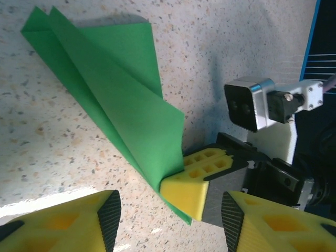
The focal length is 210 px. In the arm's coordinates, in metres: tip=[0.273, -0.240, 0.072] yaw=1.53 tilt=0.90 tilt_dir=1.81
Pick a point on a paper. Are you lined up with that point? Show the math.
Paper: pixel (115, 89)
Spot straight below the gripper: (97, 163)
Gap right in the picture ~ 0.009 m
Gap up in the picture ~ 0.047 m
Picture right, in the arm's axes = (cos(yaw), sin(yaw)) = (cos(1.53), sin(1.53)) = (0.041, 0.999)
Picture up, in the arm's axes = (-sin(yaw), cos(yaw)) = (-0.999, 0.041)
Move = gap right * picture right + gap up * picture up = 0.009 * (0.041, 0.999) + 0.047 * (-0.999, 0.041) = (-0.047, 0.011) m
Goal = tip + move = (0.273, -0.240) + (-0.047, 0.011) = (0.226, -0.229) m
Length of the move = sqrt((-0.047)**2 + 0.011**2) = 0.048 m
Lined up (within 0.02 m)? 0.048 >= 0.02, so no
